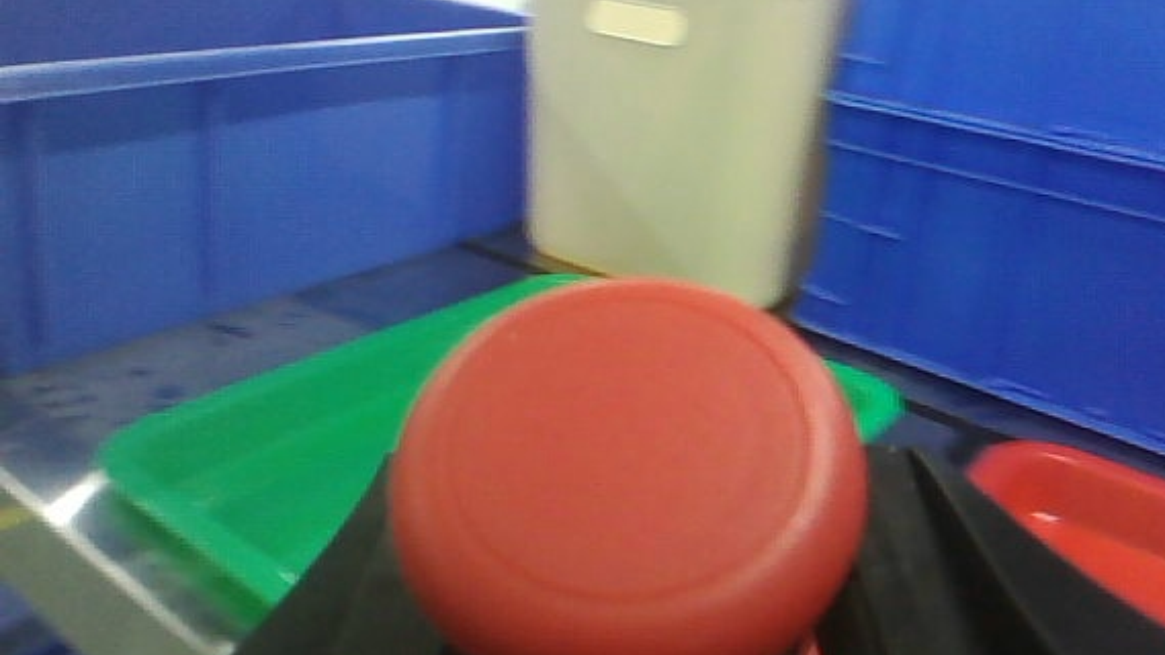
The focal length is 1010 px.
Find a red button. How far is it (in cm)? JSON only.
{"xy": [629, 496], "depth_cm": 8.2}
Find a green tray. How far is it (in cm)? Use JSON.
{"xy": [252, 471], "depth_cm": 49.1}
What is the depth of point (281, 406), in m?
0.516
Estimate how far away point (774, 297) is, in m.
0.724
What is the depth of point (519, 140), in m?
0.826
